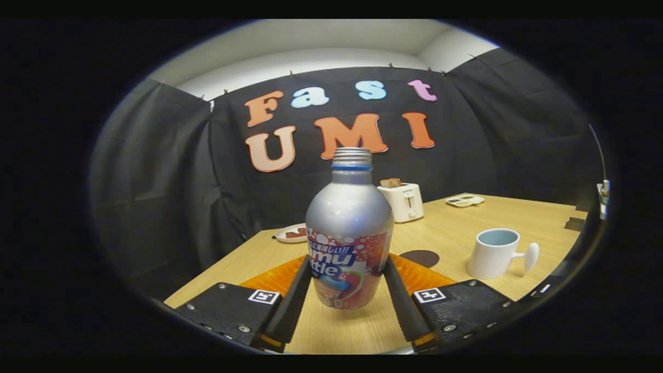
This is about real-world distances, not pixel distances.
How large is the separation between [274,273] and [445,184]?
3.088 feet

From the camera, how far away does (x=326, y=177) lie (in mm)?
889

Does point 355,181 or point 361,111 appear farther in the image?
point 361,111

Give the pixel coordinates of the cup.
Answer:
[496,253]

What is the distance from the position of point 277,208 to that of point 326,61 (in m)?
1.079

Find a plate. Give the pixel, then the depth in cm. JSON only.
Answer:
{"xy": [291, 233], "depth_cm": 70.1}

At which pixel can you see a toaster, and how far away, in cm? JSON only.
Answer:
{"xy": [403, 202], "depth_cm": 57.0}

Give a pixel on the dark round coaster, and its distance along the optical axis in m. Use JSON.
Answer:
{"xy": [420, 258], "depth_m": 0.321}

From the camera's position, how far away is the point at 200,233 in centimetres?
75.6

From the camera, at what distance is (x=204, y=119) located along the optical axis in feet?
2.728

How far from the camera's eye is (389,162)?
84.4cm

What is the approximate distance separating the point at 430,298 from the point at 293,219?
0.914 meters

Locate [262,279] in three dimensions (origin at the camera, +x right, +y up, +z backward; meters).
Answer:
(-0.045, -0.067, -0.094)

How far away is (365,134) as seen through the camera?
0.852 metres

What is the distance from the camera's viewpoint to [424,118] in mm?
793

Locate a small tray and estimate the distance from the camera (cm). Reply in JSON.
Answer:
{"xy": [465, 200], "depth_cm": 58.5}

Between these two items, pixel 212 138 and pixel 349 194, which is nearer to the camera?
pixel 349 194

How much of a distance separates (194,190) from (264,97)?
0.711 meters

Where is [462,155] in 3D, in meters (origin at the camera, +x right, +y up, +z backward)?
(0.704, 0.203, -0.771)

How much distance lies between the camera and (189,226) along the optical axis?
2.342ft

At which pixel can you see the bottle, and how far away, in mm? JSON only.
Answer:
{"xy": [348, 236], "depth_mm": 101}

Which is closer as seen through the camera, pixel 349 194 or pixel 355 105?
pixel 349 194

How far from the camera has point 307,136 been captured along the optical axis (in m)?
0.883
